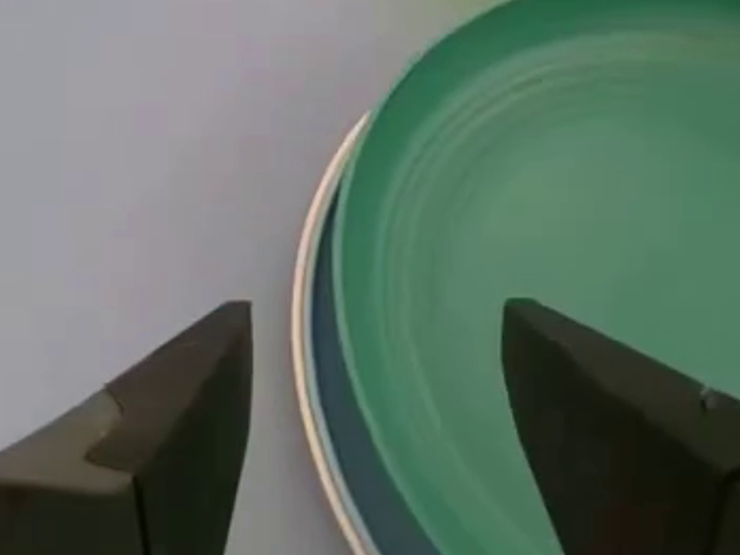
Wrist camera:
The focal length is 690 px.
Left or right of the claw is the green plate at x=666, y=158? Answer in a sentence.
For alignment with the green plate at x=666, y=158, the direction of travel is right.
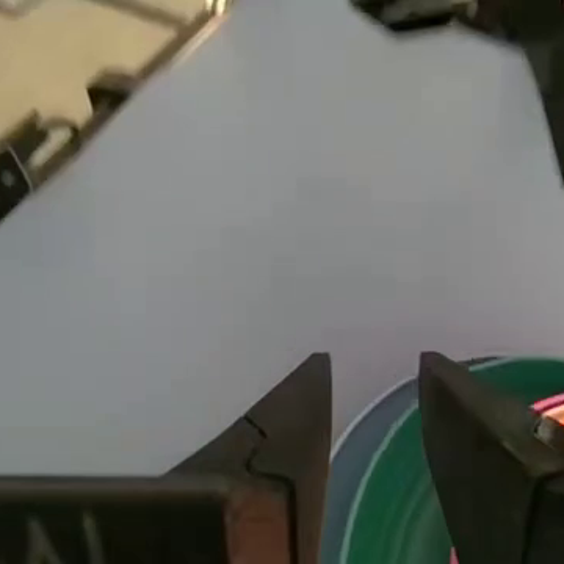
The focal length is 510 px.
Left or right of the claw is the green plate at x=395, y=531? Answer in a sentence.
For alignment with the green plate at x=395, y=531, the direction of travel is right.
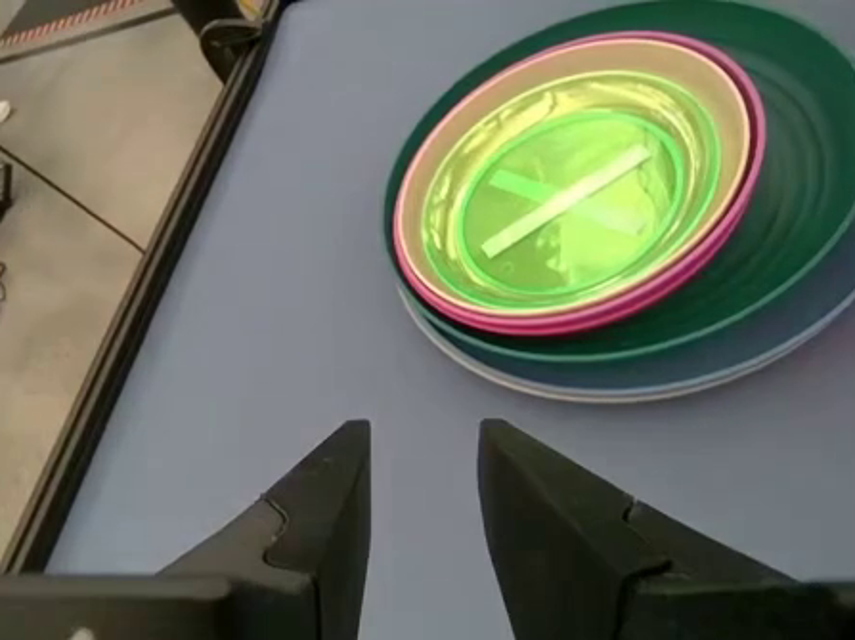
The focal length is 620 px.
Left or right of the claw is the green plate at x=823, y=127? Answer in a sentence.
For alignment with the green plate at x=823, y=127, the direction of travel is right.
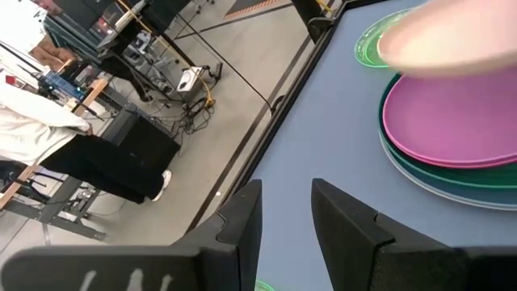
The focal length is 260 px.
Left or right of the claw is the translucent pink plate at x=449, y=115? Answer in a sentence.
For alignment with the translucent pink plate at x=449, y=115, the direction of travel is right.
